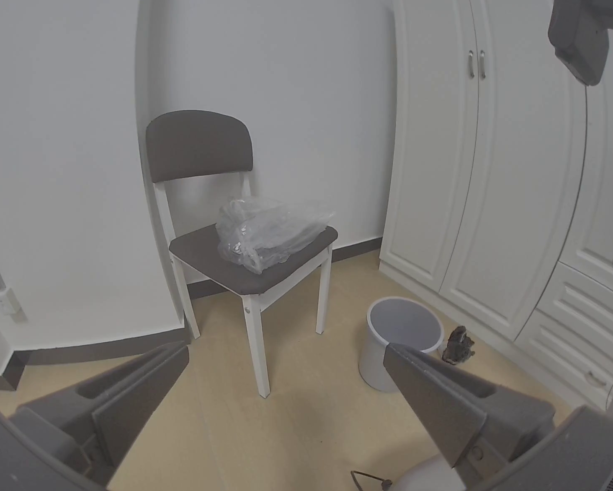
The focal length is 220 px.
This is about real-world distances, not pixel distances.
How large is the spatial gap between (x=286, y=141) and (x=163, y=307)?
0.844 metres

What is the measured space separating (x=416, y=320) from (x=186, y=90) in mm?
1153

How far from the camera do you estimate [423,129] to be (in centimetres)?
82.0

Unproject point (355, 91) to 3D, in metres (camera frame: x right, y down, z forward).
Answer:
(0.277, -0.806, 0.979)

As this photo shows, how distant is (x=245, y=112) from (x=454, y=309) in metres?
1.254

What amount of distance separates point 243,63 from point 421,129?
80.8 cm

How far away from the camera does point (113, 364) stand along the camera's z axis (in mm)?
554

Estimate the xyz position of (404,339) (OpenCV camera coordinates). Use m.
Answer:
(0.341, 0.322, 0.684)

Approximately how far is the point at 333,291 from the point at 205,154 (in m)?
0.847

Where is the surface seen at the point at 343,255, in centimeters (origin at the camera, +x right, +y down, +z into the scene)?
(23.5, 6.4, 137.2)

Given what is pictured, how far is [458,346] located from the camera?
61.3 cm

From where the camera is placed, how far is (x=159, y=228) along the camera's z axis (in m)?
0.590

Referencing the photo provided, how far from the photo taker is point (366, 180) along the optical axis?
4.061 feet

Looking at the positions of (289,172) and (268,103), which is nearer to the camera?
(268,103)

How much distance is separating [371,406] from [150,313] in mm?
774

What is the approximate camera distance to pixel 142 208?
0.489m

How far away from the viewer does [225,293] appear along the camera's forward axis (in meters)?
1.031

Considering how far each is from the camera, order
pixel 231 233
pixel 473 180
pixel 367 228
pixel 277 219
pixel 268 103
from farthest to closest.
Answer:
pixel 367 228 > pixel 268 103 > pixel 473 180 > pixel 277 219 > pixel 231 233

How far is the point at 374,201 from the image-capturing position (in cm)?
133.9

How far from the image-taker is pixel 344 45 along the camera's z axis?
843mm

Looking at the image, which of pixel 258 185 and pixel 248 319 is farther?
pixel 258 185

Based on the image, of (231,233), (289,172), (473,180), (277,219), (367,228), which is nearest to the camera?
(231,233)

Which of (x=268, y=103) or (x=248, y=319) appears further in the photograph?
(x=268, y=103)
